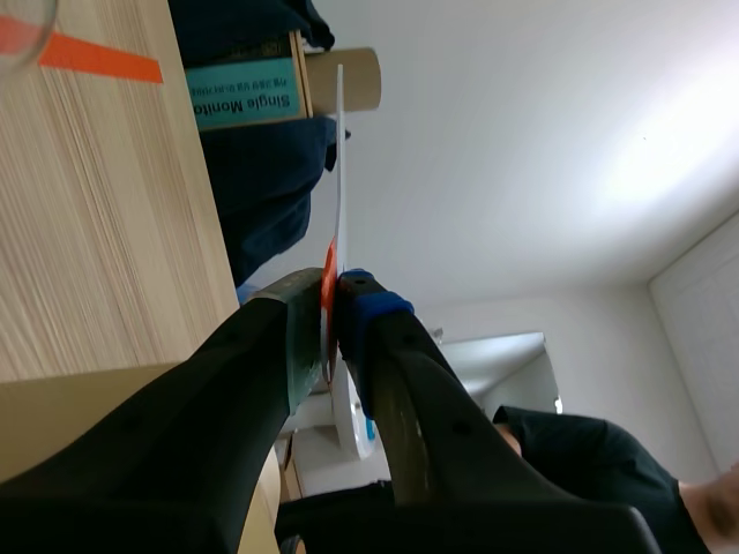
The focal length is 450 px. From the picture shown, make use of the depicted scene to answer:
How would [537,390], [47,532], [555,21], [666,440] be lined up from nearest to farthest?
[47,532] < [555,21] < [666,440] < [537,390]

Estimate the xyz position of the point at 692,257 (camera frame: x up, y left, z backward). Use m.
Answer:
(0.074, -1.424, -2.015)

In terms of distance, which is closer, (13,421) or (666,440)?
(13,421)

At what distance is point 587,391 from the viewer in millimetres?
2217

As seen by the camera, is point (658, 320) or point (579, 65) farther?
point (658, 320)

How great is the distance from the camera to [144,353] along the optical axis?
0.326 metres

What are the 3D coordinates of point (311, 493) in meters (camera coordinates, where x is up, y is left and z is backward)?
(-1.085, 0.324, -2.222)

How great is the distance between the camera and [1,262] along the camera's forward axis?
0.212 meters

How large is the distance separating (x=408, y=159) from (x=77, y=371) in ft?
3.934

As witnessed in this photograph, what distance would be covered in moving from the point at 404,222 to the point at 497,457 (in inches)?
63.39

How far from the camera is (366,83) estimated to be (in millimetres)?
580

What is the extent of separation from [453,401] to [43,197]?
26.6 cm

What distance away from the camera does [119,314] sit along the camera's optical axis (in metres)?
0.301

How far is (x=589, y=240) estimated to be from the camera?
188.7 centimetres

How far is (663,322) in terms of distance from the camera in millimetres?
2272

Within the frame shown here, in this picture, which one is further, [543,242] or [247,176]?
[543,242]

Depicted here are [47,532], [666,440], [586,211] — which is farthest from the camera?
[666,440]

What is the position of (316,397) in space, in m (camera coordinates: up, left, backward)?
(-0.606, 0.293, -2.220)

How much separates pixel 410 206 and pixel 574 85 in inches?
24.73

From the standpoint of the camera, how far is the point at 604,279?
7.434 ft

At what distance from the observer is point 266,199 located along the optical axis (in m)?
0.572

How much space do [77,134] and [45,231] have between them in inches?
2.96

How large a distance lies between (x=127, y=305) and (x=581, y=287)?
2.372 metres
